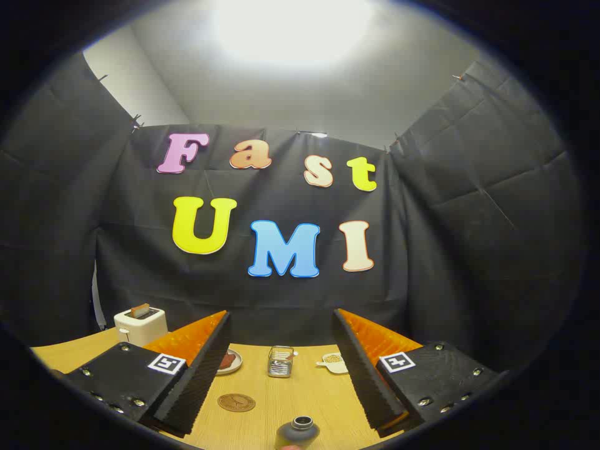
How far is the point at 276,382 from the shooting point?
40.9 cm

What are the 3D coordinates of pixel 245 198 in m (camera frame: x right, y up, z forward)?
(-0.258, 0.148, 0.954)

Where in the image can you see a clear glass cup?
(280,362)

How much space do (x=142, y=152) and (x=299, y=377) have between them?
1.569 m

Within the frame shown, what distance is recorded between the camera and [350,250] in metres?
0.930

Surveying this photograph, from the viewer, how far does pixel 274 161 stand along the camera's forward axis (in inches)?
41.22

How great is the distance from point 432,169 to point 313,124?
5.148 feet

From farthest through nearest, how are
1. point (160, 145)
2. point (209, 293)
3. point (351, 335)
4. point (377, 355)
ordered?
point (160, 145)
point (209, 293)
point (351, 335)
point (377, 355)

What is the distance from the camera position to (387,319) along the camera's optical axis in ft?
2.713

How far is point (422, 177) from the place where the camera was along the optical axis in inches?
35.93

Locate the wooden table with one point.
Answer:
[280,400]

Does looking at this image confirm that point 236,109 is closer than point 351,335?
No

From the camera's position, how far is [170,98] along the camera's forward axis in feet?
5.346

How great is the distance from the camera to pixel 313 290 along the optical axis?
2.824 feet

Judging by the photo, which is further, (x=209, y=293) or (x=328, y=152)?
(x=328, y=152)

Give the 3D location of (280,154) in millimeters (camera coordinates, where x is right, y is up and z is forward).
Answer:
(-103, 446, 1068)

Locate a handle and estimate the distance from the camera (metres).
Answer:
(334,362), 0.523 metres

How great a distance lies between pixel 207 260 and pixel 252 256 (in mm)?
206

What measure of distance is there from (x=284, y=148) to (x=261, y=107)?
1312 mm

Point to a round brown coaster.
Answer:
(237,402)

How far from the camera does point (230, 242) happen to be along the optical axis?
0.877 m

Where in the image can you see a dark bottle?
(296,432)
